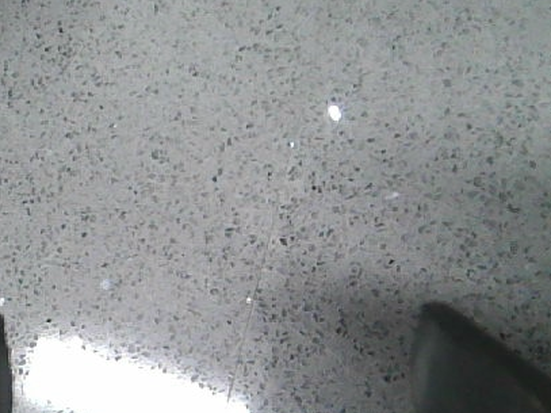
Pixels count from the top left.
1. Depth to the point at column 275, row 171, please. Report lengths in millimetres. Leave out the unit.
269
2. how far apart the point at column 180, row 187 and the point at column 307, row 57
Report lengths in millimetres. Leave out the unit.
75
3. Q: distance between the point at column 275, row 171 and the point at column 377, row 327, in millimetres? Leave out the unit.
71
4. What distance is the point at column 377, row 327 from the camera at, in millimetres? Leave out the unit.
252
